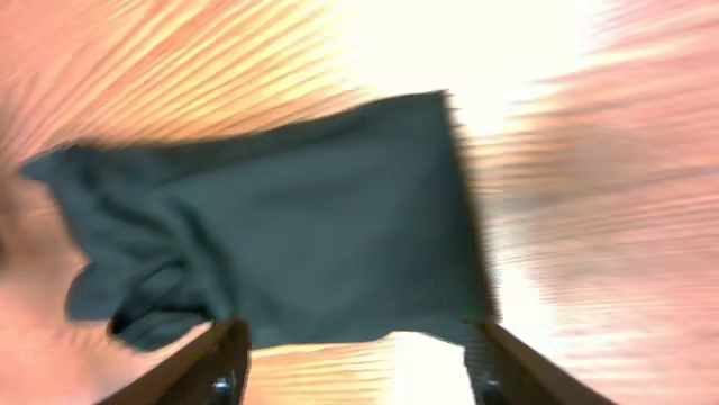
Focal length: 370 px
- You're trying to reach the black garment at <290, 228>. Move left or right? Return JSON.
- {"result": "left"}
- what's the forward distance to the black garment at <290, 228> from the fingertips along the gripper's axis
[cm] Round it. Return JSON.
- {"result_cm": 15}
